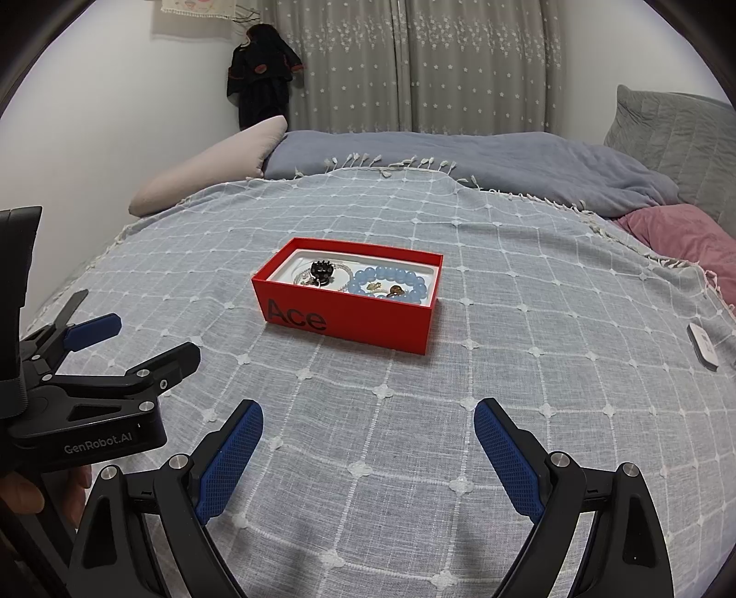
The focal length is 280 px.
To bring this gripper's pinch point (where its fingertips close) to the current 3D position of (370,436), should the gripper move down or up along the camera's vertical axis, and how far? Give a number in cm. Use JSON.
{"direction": "down", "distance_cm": 4.9}

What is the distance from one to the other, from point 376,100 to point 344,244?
7.110 feet

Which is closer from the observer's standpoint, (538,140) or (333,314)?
(333,314)

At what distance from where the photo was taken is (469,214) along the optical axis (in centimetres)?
52.2

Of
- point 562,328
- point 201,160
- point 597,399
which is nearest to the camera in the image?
point 597,399

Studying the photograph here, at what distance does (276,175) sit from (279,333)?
28.67 inches

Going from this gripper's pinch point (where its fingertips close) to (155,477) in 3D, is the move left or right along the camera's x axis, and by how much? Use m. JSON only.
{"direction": "left", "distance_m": 0.059}

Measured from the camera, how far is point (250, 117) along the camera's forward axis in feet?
5.640

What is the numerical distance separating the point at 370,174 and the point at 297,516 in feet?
2.544

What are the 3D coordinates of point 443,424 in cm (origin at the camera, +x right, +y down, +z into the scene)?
(5.8, 7.8, 20.5)

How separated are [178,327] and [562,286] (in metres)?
0.520

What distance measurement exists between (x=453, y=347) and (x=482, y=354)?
0.029 metres

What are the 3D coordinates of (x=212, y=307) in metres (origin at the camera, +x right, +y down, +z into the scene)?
(-0.203, -0.021, 0.327)

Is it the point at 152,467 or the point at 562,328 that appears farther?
the point at 562,328

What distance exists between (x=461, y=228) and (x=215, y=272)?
41.3cm

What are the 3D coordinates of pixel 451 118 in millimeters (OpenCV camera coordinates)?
(648, -1610, 1728)

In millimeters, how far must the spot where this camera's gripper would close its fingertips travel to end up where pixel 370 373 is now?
119

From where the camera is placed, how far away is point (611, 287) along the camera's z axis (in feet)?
1.060

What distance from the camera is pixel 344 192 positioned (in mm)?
639

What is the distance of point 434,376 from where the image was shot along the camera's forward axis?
24.2 centimetres

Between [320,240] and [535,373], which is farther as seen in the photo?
[320,240]

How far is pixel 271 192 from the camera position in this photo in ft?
2.211

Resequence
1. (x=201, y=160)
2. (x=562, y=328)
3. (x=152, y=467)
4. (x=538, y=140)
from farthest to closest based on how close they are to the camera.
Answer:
(x=538, y=140), (x=201, y=160), (x=562, y=328), (x=152, y=467)

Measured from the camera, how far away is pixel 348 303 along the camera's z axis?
9.70 inches

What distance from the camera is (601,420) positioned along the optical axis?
0.182m

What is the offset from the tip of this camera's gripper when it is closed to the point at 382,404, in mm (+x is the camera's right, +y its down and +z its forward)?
(10, 28, 95)

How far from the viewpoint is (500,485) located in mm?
163
